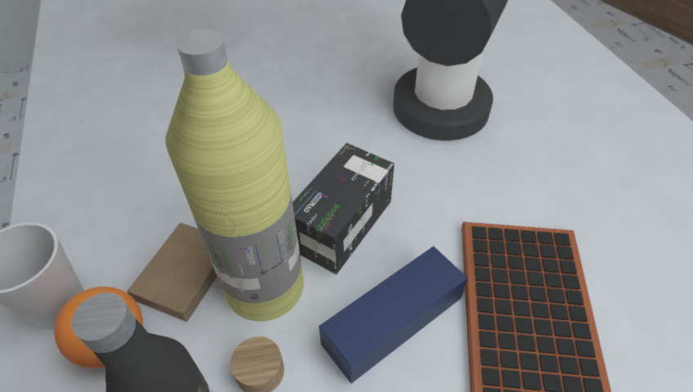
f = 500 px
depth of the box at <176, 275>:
546 millimeters
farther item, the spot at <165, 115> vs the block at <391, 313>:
the spot at <165, 115>
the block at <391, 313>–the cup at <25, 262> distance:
384 millimeters
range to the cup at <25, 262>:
521 millimeters
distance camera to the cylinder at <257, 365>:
472 millimeters
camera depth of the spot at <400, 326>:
480 millimeters
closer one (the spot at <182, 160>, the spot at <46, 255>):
the spot at <182, 160>
